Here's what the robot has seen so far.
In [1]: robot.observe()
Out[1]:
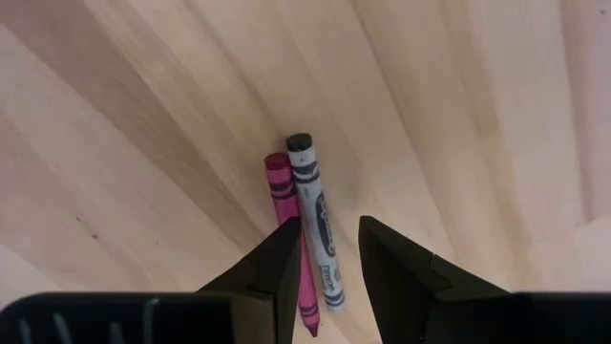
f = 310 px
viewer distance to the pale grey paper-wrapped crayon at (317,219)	110mm.
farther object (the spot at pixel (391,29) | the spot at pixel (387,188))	The spot at pixel (387,188).
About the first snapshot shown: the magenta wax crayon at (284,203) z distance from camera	107mm.
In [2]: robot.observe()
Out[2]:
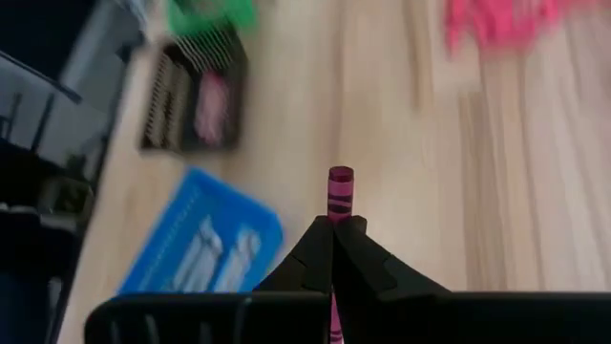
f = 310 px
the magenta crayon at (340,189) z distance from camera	103mm.
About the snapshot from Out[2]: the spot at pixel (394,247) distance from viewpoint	272mm.
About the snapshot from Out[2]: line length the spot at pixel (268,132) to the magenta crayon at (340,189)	263mm.
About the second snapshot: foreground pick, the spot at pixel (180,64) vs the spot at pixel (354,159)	The spot at pixel (354,159).
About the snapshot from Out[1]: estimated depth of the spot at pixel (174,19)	87mm.
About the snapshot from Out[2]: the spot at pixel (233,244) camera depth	319mm.
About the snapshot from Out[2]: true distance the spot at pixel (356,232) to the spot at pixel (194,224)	272mm.
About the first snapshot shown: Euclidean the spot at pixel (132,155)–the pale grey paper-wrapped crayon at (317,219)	68mm.
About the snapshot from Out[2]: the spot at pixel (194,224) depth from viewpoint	327mm.
